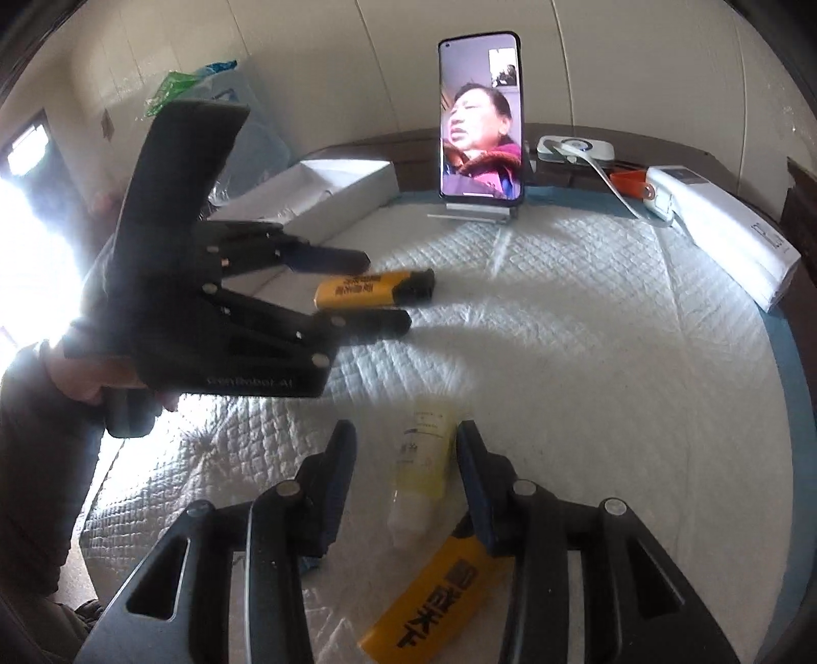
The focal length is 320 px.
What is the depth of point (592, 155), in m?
0.260
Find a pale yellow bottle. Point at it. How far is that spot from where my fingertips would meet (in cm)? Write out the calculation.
Where the fingertips would meet: at (409, 431), depth ≈ 12.9 cm
Pale yellow bottle: at (424, 455), depth ≈ 10.8 cm
Forward = object depth - fingertip depth = 10.8 - 12.9 = -2.1 cm
Right of the fingertips ≈ 0.5 cm
Down from the fingertips ≈ 0.3 cm
Straight-line distance = √(forward² + right² + down²) = √((-2.1)² + 0.5² + 0.3²) = 2.2 cm
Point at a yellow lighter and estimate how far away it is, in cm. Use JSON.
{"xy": [387, 289], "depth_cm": 18.9}
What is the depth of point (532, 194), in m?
0.243
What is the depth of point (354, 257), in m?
0.198
